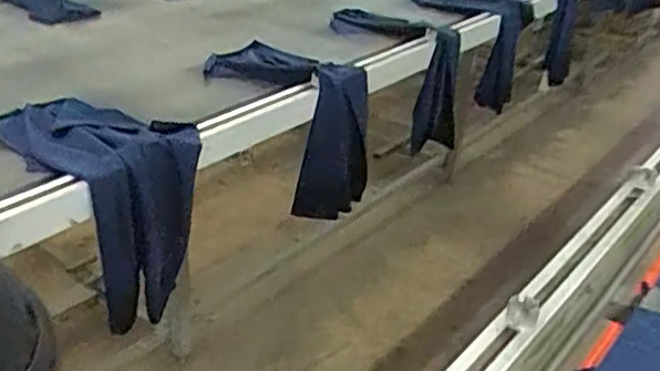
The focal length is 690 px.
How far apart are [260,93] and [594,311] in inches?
36.23

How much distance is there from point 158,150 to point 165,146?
0.043 ft

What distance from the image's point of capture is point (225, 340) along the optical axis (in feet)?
6.197

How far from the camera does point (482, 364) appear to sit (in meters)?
0.820

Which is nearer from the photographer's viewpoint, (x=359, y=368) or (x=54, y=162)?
(x=54, y=162)

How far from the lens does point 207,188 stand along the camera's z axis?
2.615 m

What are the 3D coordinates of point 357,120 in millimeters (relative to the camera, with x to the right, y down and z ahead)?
(58, -143, 1528)

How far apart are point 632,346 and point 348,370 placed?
982 mm

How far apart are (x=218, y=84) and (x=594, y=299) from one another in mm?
1015

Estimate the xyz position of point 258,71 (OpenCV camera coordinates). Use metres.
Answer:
(-0.179, -0.286, 1.727)

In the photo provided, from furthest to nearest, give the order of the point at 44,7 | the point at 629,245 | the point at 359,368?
the point at 44,7
the point at 359,368
the point at 629,245

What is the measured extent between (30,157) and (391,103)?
5.562 ft

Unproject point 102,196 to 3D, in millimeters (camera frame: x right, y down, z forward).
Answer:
(-401, 19, 1193)

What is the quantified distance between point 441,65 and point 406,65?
0.159m

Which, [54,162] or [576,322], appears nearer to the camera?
[576,322]

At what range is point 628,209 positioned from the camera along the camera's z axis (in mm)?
1319

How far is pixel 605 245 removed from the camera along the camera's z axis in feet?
3.643

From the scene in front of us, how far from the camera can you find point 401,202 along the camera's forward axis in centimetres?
272.3

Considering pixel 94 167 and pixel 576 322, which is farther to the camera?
pixel 94 167

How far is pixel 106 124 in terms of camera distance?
1.287 metres

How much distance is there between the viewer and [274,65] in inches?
66.47

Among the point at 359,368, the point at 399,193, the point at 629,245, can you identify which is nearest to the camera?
the point at 629,245

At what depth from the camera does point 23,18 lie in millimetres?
1899
